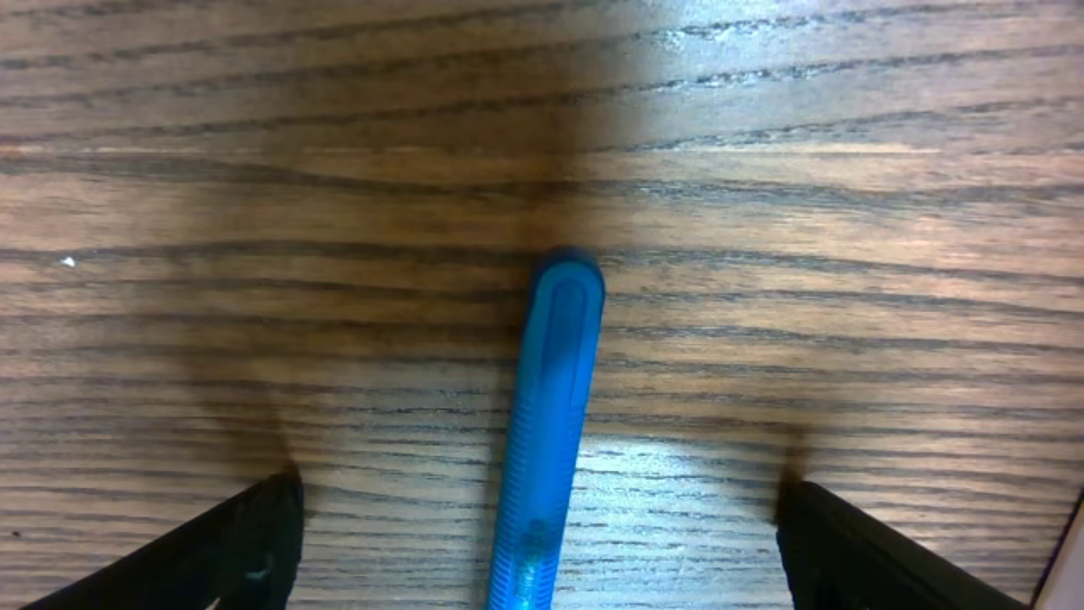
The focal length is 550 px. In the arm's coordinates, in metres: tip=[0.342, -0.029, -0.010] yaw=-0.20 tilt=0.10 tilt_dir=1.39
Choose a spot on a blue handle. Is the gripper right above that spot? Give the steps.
Blue handle: at (551, 426)
Where the gripper would land: (538, 501)
Gap right in the image ~ 0.002 m
Gap up in the image ~ 0.022 m
Image right, in the arm's axes = (cos(yaw), sin(yaw)) = (cos(-0.20), sin(-0.20)) = (0.980, -0.199)
Image up, in the arm's axes = (-sin(yaw), cos(yaw)) = (0.199, 0.980)
Move = gap right * image right + gap up * image up = 0.002 * (0.980, -0.199) + 0.022 * (0.199, 0.980) = (0.006, 0.021) m
Target = tip + move = (0.342, -0.029) + (0.006, 0.021) = (0.348, -0.008) m
Distance to move = sqrt(0.006**2 + 0.021**2) = 0.022 m
Lined up (within 0.02 m)? 0.022 >= 0.02, so no
